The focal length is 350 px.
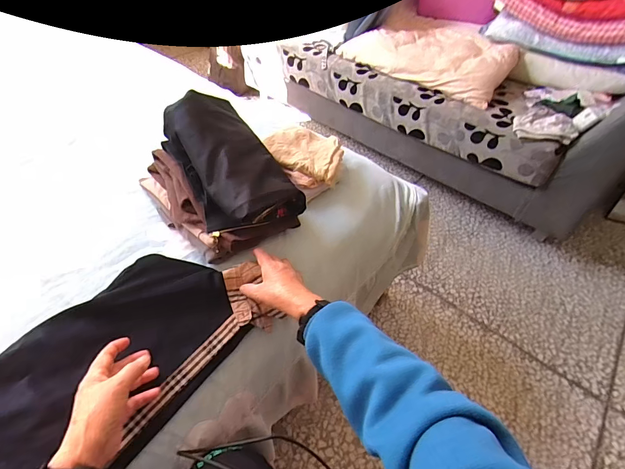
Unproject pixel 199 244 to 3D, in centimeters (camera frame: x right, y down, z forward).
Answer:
(-20.0, 1.8, 63.1)

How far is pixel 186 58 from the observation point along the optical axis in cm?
245.5

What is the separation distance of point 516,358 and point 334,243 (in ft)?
2.685

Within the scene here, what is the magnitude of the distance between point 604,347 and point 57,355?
4.945 feet

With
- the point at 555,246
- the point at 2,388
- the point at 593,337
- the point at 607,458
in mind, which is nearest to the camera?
the point at 2,388

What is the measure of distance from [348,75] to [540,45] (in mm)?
782

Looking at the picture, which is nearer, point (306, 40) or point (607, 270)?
point (607, 270)

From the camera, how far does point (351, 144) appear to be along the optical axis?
6.069ft

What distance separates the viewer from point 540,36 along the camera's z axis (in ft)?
4.714

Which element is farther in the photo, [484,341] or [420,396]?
[484,341]

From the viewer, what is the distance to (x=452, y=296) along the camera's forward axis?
4.182ft

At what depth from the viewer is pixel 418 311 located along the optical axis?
122.3 centimetres

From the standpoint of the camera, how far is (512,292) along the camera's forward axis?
131.8cm

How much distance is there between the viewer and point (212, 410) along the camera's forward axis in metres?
0.528

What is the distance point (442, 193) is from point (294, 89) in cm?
101.6

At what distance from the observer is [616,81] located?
1276 millimetres

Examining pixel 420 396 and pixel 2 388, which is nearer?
pixel 420 396

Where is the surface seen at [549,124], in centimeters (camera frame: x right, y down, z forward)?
(80.5, -37.3, 120.5)

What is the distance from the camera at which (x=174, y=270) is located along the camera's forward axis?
0.584 metres

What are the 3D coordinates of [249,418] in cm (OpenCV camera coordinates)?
(-10.6, 30.8, 59.3)

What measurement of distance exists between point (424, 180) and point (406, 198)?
83.9cm

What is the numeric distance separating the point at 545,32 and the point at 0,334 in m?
1.925

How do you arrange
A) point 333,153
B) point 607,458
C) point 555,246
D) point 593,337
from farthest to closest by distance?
point 555,246, point 593,337, point 607,458, point 333,153
